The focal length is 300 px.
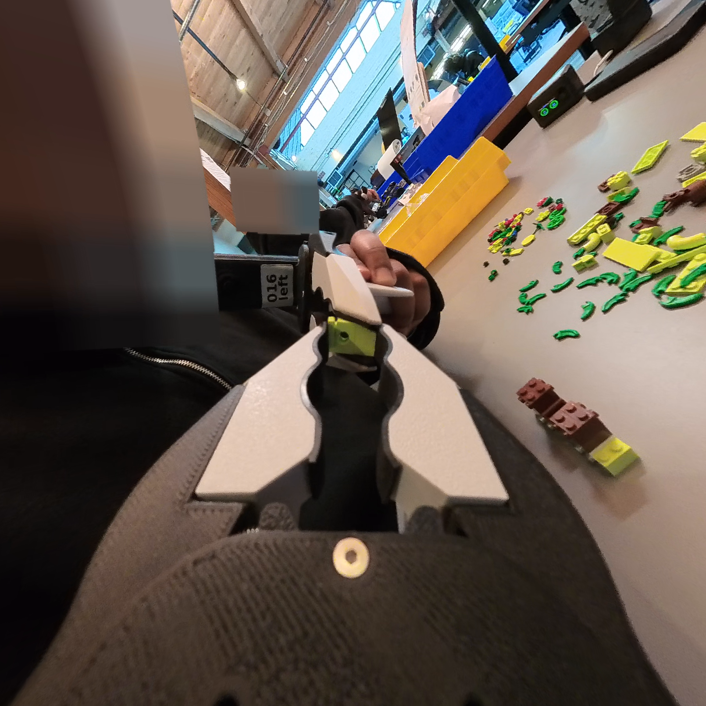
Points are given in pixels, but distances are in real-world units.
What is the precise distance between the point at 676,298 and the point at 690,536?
145 mm

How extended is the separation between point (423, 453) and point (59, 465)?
9.42 inches

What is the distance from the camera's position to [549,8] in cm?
198.0

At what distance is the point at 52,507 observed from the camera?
0.175 m

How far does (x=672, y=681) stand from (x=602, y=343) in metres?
0.175

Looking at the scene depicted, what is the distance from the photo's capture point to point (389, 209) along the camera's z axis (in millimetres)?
1343

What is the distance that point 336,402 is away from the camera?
0.352m

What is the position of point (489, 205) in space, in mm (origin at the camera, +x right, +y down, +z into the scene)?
(267, -288, 578)

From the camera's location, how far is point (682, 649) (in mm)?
109

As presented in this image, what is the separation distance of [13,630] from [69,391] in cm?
13.7

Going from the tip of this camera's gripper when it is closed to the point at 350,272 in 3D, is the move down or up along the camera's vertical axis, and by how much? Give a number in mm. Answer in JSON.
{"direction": "up", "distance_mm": 29}

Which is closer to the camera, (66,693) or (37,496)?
(66,693)

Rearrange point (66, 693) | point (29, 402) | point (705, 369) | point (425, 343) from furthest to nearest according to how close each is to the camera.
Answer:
point (425, 343) > point (29, 402) > point (705, 369) > point (66, 693)

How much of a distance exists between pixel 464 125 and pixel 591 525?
0.979m

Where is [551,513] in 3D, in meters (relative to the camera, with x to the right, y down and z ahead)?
(0.040, 0.033, 0.060)

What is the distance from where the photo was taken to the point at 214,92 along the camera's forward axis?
13.167 feet

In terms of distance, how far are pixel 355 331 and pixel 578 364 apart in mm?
182

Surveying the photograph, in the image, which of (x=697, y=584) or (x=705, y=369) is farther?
(x=705, y=369)

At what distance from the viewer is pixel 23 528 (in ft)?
0.536

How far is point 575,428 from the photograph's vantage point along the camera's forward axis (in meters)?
0.157

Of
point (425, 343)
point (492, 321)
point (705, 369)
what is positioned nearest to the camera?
point (705, 369)

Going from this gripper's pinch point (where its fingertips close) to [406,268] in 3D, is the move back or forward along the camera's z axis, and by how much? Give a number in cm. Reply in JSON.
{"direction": "forward", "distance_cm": 9.2}

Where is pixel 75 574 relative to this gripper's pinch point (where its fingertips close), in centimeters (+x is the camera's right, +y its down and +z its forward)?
(-15.5, 13.8, 1.3)

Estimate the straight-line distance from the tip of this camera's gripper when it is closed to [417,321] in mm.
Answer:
118

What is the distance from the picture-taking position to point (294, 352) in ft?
0.359

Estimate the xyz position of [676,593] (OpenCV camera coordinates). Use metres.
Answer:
(0.129, 0.096, 0.118)

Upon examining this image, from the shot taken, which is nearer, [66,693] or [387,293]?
[66,693]
